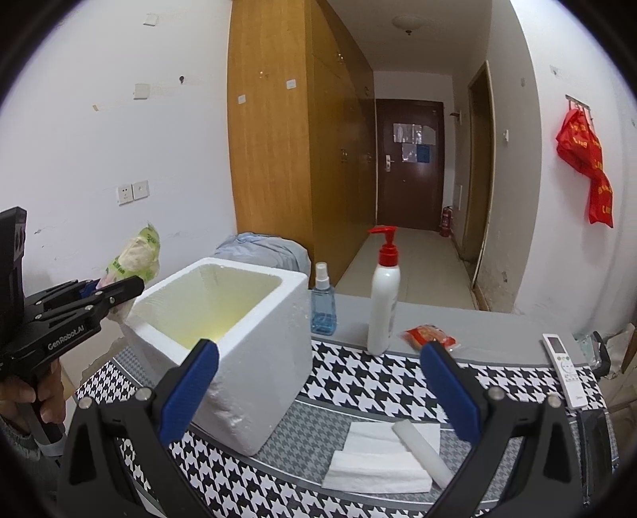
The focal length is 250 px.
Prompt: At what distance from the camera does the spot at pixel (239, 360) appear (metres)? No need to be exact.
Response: Approximately 0.18 metres.

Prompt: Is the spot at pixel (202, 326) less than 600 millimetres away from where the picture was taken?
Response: Yes

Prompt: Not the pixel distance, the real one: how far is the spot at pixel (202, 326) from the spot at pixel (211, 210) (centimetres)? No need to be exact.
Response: 127 centimetres or so.

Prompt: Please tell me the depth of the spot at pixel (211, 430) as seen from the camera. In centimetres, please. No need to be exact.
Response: Depth: 21 centimetres.

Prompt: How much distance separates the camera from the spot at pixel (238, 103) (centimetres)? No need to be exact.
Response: Roughly 125 centimetres.

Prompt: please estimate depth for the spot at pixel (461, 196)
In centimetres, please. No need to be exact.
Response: The camera is 260 centimetres from the spot at pixel (461, 196).

